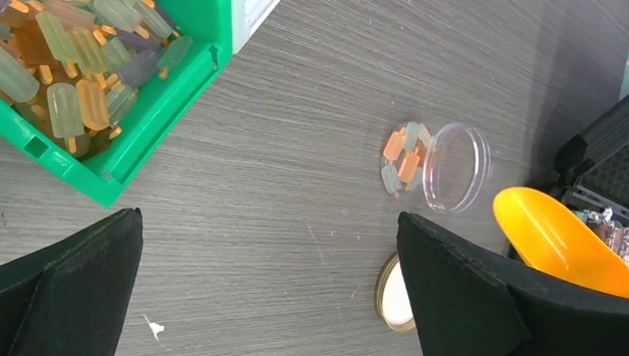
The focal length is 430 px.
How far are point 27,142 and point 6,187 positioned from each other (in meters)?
0.084

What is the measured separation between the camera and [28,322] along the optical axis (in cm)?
7.7

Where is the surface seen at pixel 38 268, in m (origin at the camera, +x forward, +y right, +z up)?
(0.086, -0.058, -0.019)

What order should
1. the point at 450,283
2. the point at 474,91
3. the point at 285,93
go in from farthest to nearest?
1. the point at 474,91
2. the point at 285,93
3. the point at 450,283

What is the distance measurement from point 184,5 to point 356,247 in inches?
10.53

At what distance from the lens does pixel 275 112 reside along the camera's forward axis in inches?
13.05

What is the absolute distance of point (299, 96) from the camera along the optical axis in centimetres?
34.5

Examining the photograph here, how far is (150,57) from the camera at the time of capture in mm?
244

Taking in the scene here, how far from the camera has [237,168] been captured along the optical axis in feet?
1.038

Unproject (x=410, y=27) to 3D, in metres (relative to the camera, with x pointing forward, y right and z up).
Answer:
(0.421, 0.092, 0.145)

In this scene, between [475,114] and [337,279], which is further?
[475,114]

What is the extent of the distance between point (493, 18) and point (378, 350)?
15.37 inches

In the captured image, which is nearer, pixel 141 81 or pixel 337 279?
pixel 141 81

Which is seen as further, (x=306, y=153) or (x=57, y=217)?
(x=306, y=153)

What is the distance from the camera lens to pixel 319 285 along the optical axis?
0.388 meters

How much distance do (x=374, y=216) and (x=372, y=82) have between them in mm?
126

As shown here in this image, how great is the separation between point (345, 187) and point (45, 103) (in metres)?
0.253

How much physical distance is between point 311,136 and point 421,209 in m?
0.174

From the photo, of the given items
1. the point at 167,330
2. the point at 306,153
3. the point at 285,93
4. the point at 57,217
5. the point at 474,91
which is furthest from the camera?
the point at 474,91

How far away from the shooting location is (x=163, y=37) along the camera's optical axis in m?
0.247

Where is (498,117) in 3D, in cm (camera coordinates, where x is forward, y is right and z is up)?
(54.6, 22.2, 7.4)

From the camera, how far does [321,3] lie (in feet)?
1.135

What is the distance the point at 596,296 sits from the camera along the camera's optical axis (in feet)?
0.267
